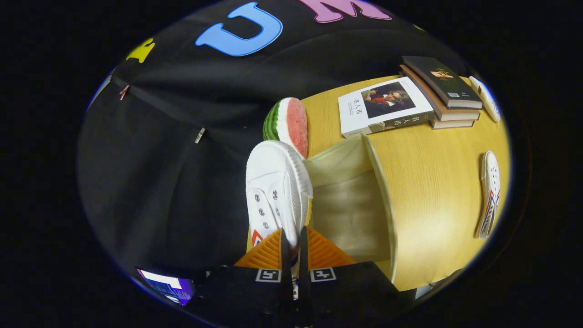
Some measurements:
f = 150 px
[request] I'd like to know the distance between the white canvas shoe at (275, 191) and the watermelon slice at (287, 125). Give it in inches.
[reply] They're about 14.1in apart.
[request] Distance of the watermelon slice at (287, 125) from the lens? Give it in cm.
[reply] Maybe 45.1cm.
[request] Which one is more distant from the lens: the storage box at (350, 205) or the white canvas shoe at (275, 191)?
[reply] The storage box, it's more distant.
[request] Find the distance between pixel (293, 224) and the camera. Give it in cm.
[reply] Pixel (293, 224) sits about 12.8cm away.
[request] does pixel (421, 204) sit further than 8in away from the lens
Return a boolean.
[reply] true
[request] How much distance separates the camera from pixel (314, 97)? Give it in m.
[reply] That's 0.635m.
